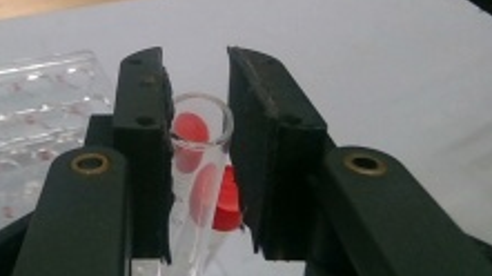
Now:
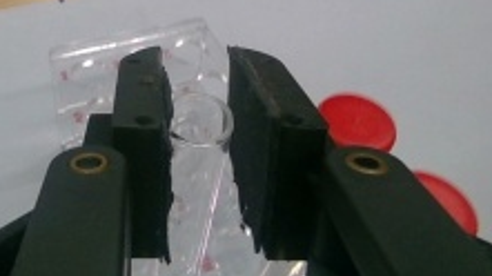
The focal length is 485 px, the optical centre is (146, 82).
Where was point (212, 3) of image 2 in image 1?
[106, 36]
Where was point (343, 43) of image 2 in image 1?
[214, 75]
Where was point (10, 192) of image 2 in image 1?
out of view
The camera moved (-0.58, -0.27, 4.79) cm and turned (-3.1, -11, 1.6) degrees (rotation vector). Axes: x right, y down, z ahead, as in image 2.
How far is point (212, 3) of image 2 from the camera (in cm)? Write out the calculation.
In image 1: (106, 36)
Lens distortion: small
Corrected for the turn = (106, 36) rotated by (3.1, 11, -1.6) degrees = (198, 9)
Shift in x = 198 - 212 = -14 px
Pixels from centre = 198 - 146 = 52 px
Depth = (focal length * move right - pixels from centre * move ahead) / shift = (485 * (-0.58) - 52 * 4.79) / (-14) = (-281.3 - 249.08) / (-14) = -530.38 / (-14) = 37.9 cm
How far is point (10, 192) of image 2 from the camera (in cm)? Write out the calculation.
In image 1: out of view, so can't triangulate
Depth ~ 25.2 cm
